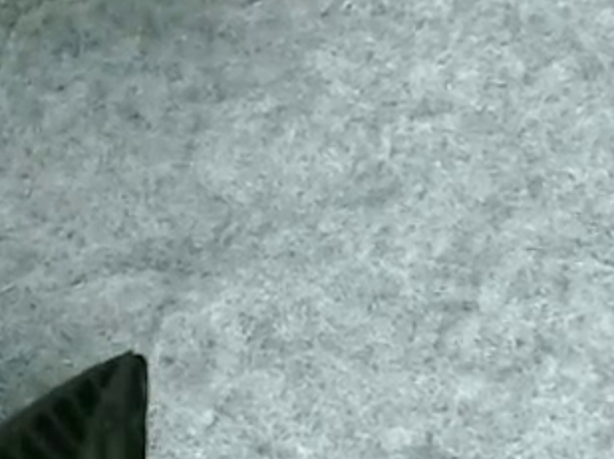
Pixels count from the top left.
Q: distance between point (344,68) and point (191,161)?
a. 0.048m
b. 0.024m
a
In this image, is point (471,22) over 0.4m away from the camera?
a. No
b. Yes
a
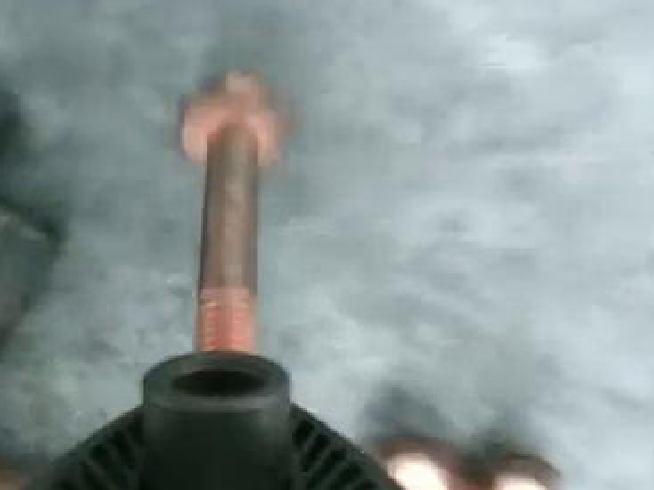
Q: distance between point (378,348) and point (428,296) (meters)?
0.014m
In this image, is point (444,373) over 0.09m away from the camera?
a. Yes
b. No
a
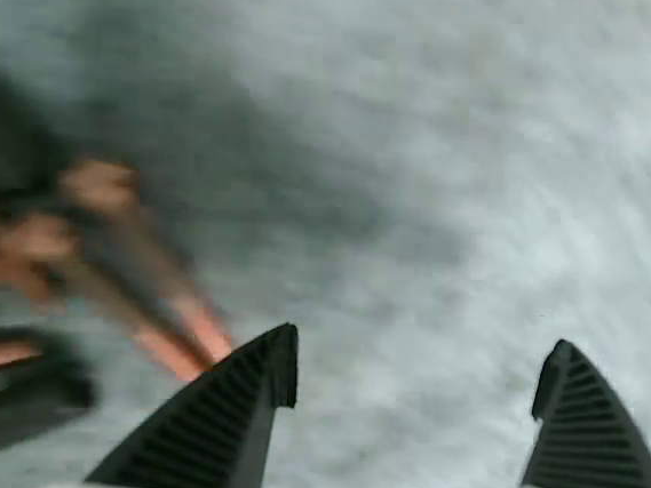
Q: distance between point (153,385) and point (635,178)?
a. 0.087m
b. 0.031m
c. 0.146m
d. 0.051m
c
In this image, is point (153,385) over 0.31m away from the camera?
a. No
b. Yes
a
